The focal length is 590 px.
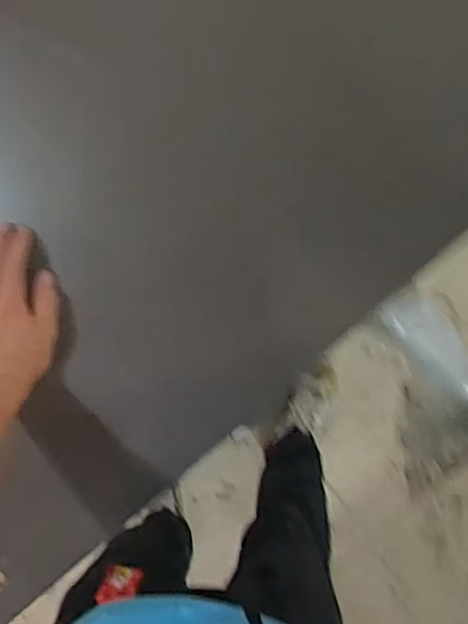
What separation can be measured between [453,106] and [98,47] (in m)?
0.478

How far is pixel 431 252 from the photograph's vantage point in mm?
610

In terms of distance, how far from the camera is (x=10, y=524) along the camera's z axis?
704 mm

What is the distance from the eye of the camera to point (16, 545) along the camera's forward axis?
0.695 metres

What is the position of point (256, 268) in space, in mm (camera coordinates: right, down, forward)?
(28, -58, 768)

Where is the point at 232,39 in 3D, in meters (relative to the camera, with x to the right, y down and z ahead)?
(-0.002, -0.352, 0.734)

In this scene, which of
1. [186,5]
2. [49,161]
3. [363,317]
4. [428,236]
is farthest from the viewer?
[49,161]

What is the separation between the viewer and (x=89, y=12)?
761 mm

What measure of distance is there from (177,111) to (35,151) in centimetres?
21.4

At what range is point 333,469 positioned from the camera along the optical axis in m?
1.421

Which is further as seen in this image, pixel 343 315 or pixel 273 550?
pixel 273 550

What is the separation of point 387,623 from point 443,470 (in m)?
0.350

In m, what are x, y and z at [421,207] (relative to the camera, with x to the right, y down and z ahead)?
(0.186, -0.106, 0.595)

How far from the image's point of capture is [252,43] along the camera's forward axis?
72.4 cm

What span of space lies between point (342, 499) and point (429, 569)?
23.1 cm

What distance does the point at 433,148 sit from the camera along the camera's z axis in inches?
22.63

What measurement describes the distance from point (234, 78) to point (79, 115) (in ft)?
0.758

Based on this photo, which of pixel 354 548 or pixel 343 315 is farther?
pixel 354 548

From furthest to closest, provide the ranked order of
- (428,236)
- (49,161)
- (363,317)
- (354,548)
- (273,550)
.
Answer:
(354,548), (273,550), (49,161), (363,317), (428,236)

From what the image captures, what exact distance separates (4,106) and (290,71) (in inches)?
15.79

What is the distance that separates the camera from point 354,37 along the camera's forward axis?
0.642 m

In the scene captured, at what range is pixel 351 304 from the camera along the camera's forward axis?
678mm

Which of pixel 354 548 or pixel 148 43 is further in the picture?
pixel 354 548
